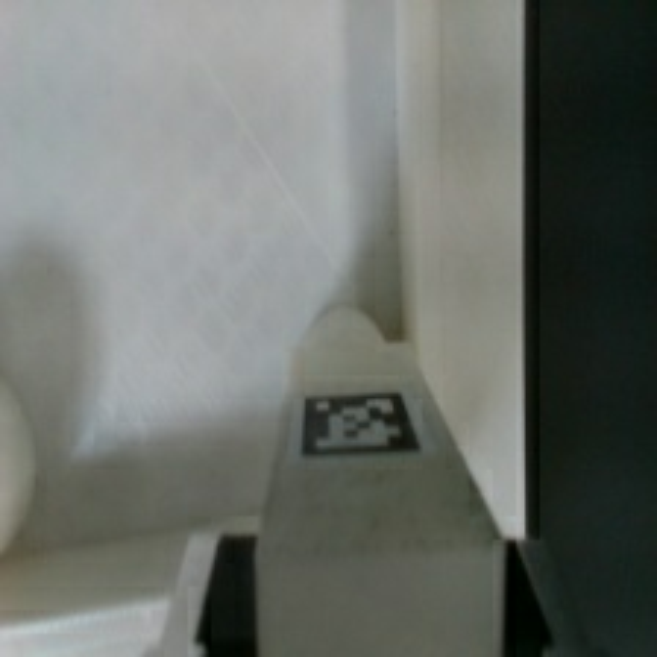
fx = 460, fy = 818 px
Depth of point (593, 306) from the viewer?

approx. 14.4 cm

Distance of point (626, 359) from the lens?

approx. 14.6 cm

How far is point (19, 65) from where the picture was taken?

approx. 13.4 cm

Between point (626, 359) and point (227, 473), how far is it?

approx. 12.7 cm

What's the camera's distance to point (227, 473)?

approx. 14.6 cm

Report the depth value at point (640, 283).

approx. 14.3 cm

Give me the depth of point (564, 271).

approx. 14.3 cm

